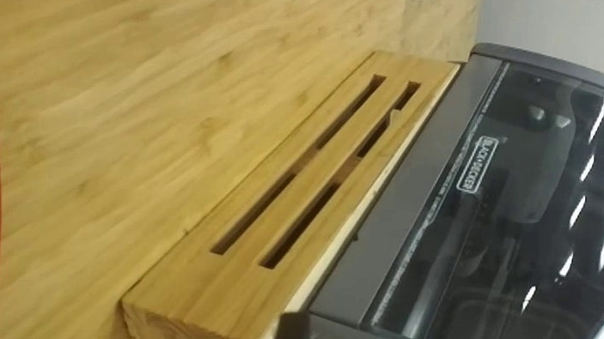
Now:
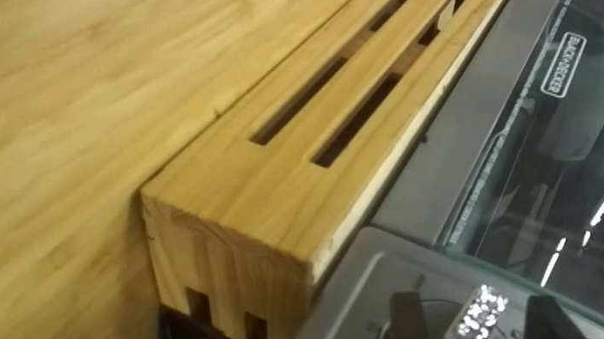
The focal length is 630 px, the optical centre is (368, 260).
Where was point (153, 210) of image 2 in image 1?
[132, 314]
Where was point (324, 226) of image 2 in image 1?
[268, 316]
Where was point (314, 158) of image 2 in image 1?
[262, 261]
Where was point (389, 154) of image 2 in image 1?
[325, 254]
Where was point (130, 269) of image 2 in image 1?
out of view
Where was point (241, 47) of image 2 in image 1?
[202, 178]
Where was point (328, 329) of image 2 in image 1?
out of view
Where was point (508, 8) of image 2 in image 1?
[433, 119]
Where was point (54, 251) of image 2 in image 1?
out of view
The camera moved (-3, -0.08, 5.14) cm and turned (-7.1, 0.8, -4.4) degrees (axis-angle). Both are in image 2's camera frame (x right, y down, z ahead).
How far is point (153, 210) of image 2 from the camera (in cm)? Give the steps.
In image 1: (132, 314)
Lens distortion: small
Corrected for the turn = (132, 314) rotated by (7.1, -0.8, 4.4) degrees = (122, 217)
Disparity in x = 122 − 153 = -31 px
Pixels from centre = 122 − 368 = -246 px
Depth = (focal length × move right − pixels from centre × move ahead) ÷ disparity = (630 × (-3) − (-246) × 5.14) ÷ (-31) = (-1890 − (-1264.44)) ÷ (-31) = -625.56 ÷ (-31) = 20.2 cm
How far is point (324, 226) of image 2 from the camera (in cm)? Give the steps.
In image 1: (268, 316)
Lens distortion: small
Corrected for the turn = (268, 316) rotated by (7.1, -0.8, 4.4) degrees = (258, 230)
Disparity in x = 258 − 324 = -66 px
Pixels from centre = 258 − 368 = -110 px
Depth = (focal length × move right − pixels from centre × move ahead) ÷ disparity = (630 × (-3) − (-110) × 5.14) ÷ (-66) = (-1890 − (-565.4)) ÷ (-66) = -1324.6 ÷ (-66) = 20.1 cm
